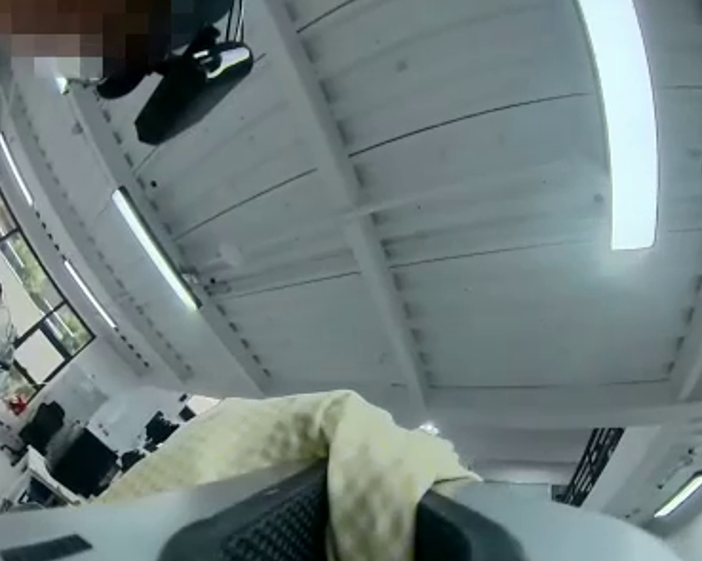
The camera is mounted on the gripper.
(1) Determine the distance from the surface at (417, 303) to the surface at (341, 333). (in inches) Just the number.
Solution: 30.8
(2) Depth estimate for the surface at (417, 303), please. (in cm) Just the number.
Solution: 193.9
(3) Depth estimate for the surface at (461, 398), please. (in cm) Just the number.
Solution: 213.5
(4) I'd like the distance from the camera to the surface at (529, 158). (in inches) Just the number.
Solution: 48.8
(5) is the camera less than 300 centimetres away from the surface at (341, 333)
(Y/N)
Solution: Y
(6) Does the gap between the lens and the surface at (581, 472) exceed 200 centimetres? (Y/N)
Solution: Y
